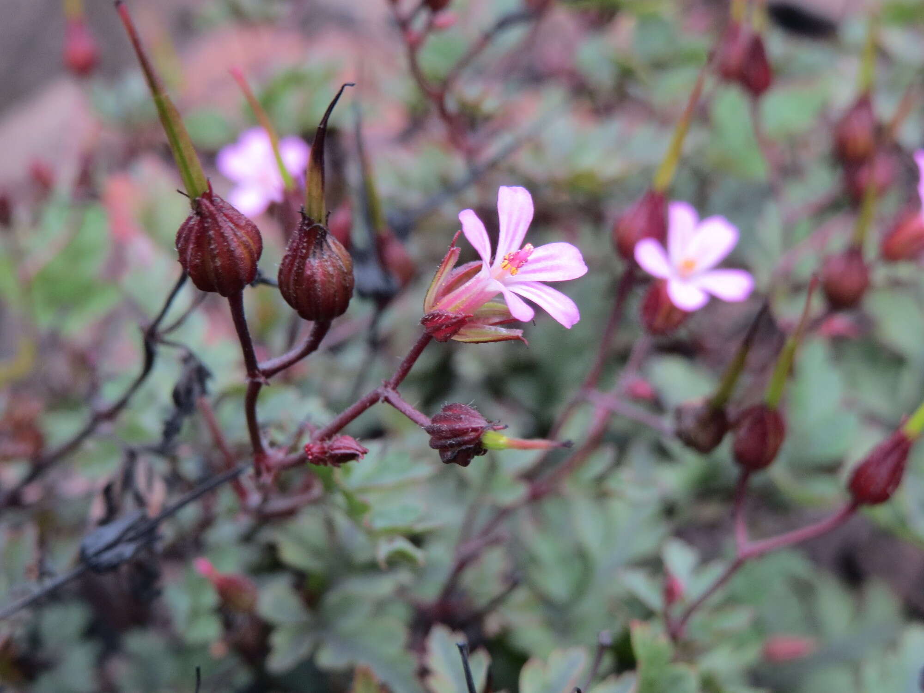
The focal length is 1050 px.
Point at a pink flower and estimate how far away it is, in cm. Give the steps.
Location: (695, 258)
Endpoints: (667, 234), (742, 300)
Span in pixels = √((742 − 667)² + (300 − 234)²) = 100 px
Physical span ≈ 1.1 cm
Distance from the camera = focal length × physical span ÷ span in pixels = 1050 × 1.1 ÷ 100 = 11.6 cm
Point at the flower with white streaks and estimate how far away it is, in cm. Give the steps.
Location: (503, 275)
Endpoints: (426, 323), (570, 244)
Span in pixels = √((570 − 426)² + (323 − 244)²) = 164 px
Physical span ≈ 1.3 cm
Distance from the camera = focal length × physical span ÷ span in pixels = 1050 × 1.3 ÷ 164 = 8.3 cm
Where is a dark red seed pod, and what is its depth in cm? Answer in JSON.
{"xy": [219, 246], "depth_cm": 7.6}
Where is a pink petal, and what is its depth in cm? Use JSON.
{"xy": [512, 219], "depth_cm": 8.2}
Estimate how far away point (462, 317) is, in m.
0.078
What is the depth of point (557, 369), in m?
0.146
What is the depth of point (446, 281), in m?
0.081
